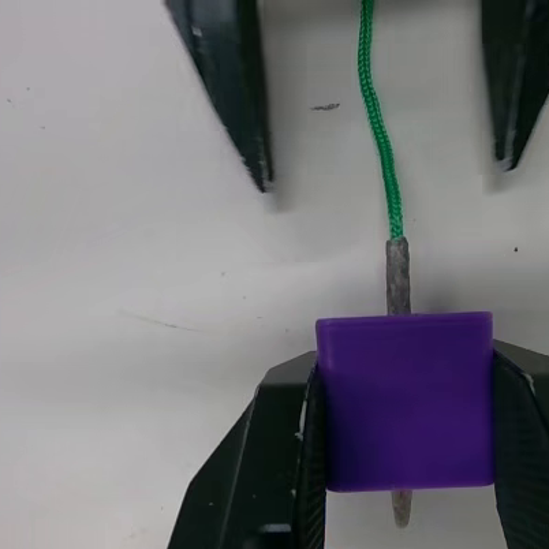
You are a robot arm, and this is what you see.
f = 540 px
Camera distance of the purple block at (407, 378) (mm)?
86 millimetres
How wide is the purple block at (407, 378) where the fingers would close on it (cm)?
2.6 centimetres
